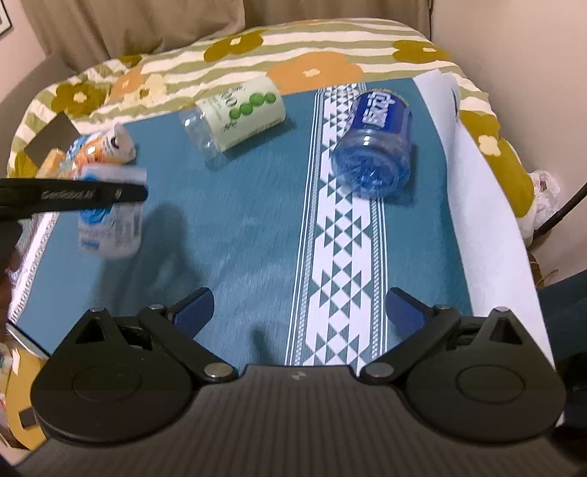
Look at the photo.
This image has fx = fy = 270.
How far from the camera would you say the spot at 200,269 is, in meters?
The spot at 200,269 sits about 0.223 m away.
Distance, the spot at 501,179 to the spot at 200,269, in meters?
I get 0.473 m.
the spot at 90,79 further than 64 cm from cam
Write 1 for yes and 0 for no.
1
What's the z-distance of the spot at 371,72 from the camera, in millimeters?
Depth: 653 mm.
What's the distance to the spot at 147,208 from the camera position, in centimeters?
27.2 cm, roughly.
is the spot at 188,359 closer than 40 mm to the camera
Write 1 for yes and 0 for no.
0
